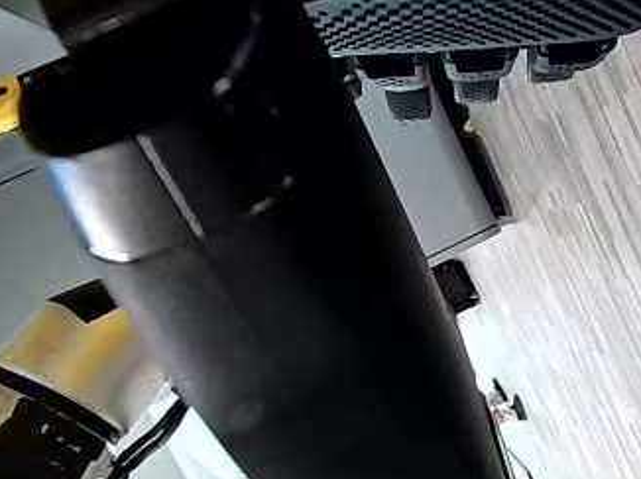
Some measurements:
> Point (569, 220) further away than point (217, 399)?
yes
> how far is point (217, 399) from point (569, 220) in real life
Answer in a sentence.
The straight-line distance between point (569, 220) and point (217, 399) is 1.200 metres.
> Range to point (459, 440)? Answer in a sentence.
Looking through the camera, point (459, 440) is about 0.066 metres away.
